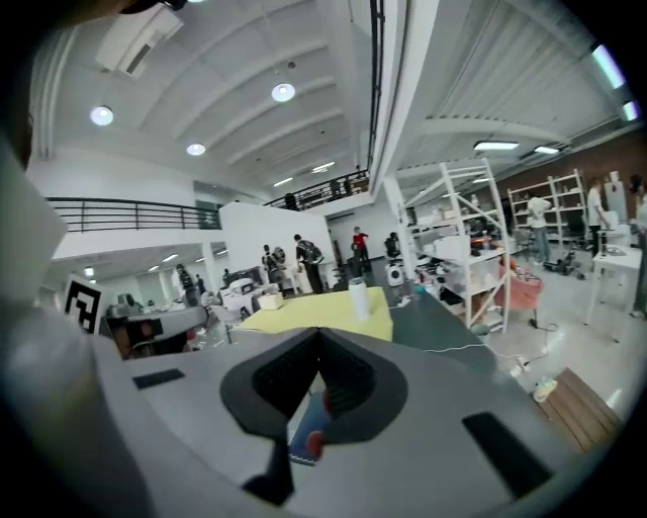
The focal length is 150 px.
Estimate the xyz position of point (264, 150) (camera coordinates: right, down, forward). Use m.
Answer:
(-2.588, -4.725, 5.889)

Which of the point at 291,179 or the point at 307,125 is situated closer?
the point at 307,125

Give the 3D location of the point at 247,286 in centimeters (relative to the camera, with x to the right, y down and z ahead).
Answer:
(-119.6, 51.8, 228.5)

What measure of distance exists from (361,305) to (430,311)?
1.64 m

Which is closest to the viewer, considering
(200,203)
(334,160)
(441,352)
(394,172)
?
(441,352)

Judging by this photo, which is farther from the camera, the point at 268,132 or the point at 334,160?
the point at 334,160

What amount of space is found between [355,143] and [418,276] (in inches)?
214.12

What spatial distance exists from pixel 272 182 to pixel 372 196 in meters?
6.42

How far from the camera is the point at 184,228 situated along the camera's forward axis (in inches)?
157.21

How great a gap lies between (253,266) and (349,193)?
4.60 meters

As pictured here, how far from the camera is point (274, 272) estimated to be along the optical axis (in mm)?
4684

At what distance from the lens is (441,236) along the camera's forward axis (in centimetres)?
202.0

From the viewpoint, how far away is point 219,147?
4826mm

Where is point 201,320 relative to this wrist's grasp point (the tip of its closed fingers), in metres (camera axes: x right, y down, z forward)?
(-0.144, 0.030, 0.048)

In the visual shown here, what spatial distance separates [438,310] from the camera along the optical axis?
1.70m

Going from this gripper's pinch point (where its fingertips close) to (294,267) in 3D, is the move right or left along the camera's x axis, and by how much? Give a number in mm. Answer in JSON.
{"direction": "left", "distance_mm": 809}

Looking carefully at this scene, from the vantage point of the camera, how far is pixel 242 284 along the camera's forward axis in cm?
219.9

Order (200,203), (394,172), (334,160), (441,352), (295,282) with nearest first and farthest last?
1. (441,352)
2. (394,172)
3. (295,282)
4. (200,203)
5. (334,160)

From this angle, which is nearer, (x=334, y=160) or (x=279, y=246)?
(x=279, y=246)

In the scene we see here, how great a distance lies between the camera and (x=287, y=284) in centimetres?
484.4

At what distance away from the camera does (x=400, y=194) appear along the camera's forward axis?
9.678 feet

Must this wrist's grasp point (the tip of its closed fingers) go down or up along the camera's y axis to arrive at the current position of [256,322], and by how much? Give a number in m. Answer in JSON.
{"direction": "down", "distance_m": 0.507}

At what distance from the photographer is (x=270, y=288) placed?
2623mm

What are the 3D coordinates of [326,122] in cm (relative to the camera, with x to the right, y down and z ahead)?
(18.2, -539.4, 511.0)

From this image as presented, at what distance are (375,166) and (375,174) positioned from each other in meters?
0.43

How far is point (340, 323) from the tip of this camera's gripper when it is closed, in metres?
0.85

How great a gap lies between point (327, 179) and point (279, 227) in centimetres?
547.6
